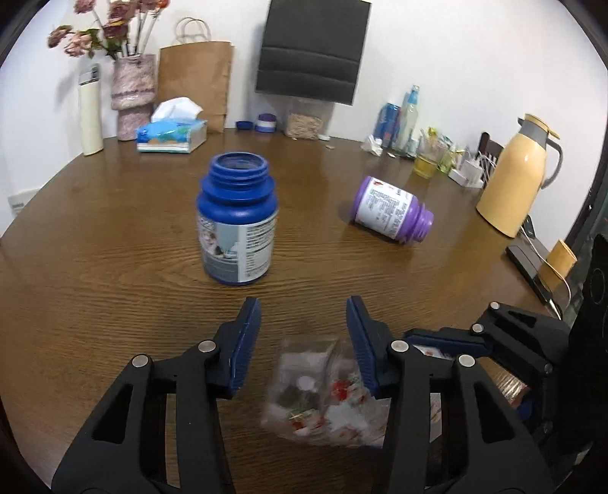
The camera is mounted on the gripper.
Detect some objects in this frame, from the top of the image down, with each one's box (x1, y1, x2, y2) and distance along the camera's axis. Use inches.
brown paper bag: [157, 41, 233, 133], 17.4 in
clear glass bottle: [393, 85, 420, 156], 26.1 in
clear plastic container: [285, 98, 326, 139], 22.6 in
blue can: [374, 103, 401, 148], 27.3 in
tissue pack: [136, 119, 207, 153], 14.8 in
clear plastic container: [413, 135, 449, 178], 21.4 in
blue plastic bottle: [197, 152, 278, 285], 5.9 in
purple bottle: [351, 176, 434, 243], 10.1 in

